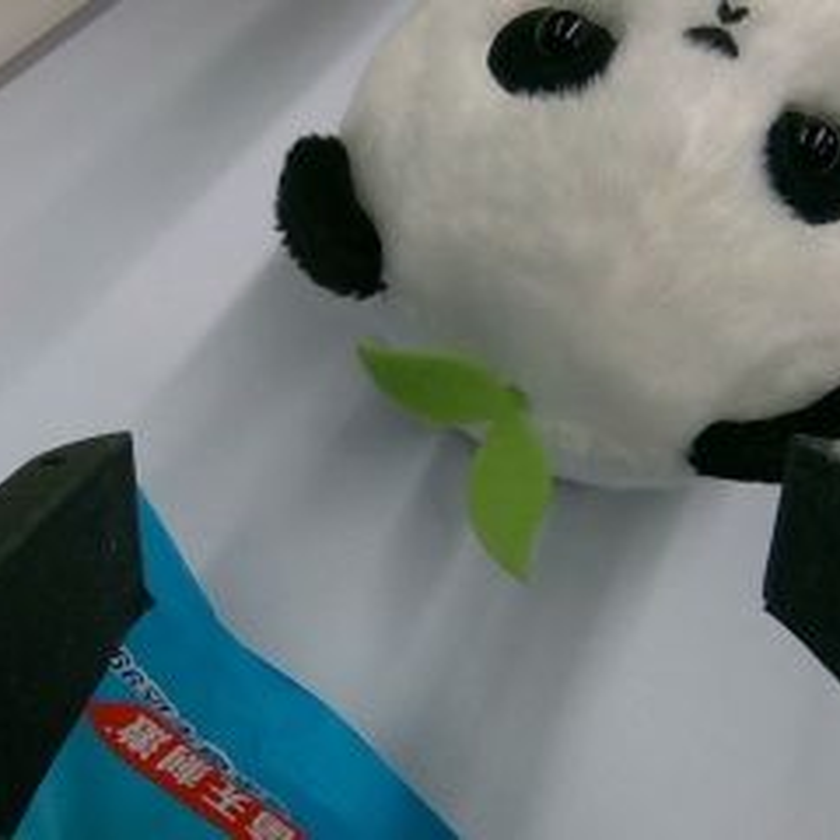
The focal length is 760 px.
- As the camera sees it, on which side, right or left, is the green leaf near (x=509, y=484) free to be touched without a sideways swipe also catching the plush?
Options: left | right
- left
- With the gripper at the image centre, which of its sides is more likely to bump the plush, left or right?
Options: right | left
- right
